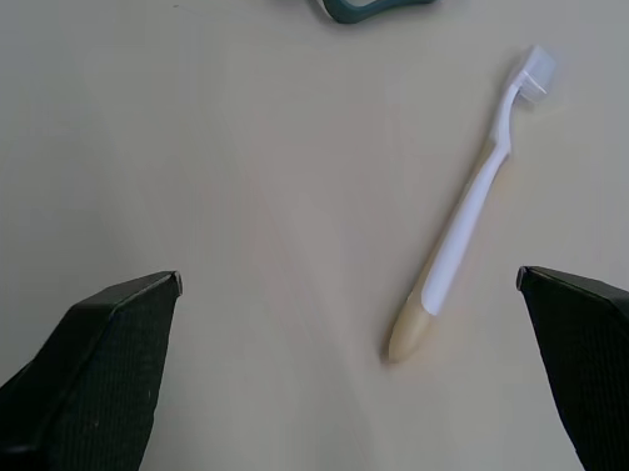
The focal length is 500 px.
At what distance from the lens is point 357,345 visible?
7.49 inches

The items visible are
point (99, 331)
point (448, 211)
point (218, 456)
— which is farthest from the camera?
point (448, 211)

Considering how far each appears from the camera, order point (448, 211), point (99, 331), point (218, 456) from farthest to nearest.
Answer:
point (448, 211)
point (218, 456)
point (99, 331)

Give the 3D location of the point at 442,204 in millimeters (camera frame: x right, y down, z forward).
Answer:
(57, -14, 218)

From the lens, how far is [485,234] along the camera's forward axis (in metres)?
0.213

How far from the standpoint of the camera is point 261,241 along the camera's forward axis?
20.5 cm

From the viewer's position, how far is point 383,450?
0.173m

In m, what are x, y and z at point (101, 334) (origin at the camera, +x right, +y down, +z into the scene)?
(-0.030, 0.014, 0.070)

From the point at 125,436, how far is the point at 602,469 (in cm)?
7.2

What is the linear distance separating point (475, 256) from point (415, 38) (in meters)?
0.126

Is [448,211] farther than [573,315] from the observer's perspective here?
Yes

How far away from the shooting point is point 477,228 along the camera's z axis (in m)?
0.214

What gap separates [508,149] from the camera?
230mm

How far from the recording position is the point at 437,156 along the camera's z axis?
229 mm

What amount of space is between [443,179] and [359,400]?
10.6cm

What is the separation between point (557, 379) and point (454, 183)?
14.7 cm

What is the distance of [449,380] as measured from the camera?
18.5cm

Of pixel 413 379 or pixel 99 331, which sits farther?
pixel 413 379

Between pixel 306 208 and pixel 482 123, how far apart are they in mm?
99

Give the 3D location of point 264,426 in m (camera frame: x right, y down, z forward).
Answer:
(-0.018, 0.068, 0.174)

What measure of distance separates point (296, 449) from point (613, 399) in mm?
125

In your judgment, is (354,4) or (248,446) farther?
(354,4)

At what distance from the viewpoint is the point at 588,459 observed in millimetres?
75
